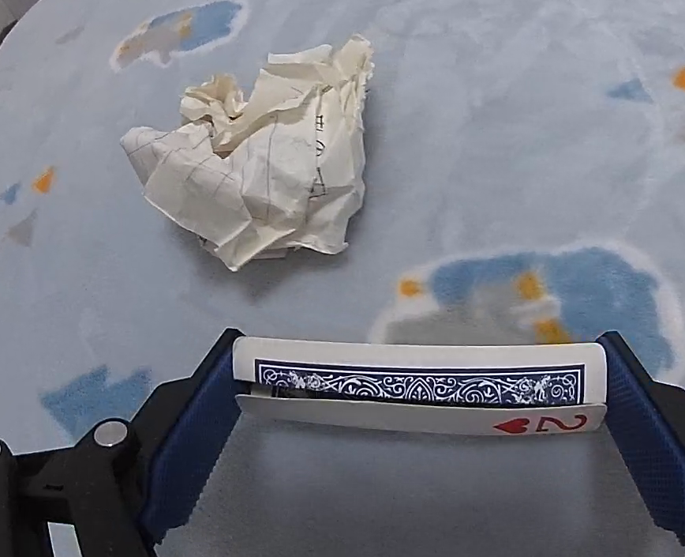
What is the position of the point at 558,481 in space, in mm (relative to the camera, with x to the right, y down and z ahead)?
(52, 54, 107)

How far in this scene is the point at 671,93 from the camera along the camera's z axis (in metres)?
0.143

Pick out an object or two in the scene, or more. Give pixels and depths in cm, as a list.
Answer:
- bed (501, 34): 17.6 cm

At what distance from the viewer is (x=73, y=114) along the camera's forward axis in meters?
0.229

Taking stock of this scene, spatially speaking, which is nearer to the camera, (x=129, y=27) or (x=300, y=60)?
(x=300, y=60)

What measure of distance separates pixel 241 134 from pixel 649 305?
0.126 m

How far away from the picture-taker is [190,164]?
0.124 metres

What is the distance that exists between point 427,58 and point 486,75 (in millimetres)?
27

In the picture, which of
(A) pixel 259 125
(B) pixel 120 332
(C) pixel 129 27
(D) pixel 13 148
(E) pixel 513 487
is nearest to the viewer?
(E) pixel 513 487

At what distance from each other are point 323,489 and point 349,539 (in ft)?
0.050

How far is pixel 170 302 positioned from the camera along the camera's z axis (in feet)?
0.523

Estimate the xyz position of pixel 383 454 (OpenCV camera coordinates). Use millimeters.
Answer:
(9, 47, 122)

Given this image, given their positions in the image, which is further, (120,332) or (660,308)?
(120,332)

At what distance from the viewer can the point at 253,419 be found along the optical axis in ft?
0.443

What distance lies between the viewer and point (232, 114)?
14.0cm

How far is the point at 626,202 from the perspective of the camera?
13.2 centimetres

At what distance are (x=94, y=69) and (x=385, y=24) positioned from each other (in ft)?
0.588

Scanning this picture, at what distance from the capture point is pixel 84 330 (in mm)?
165
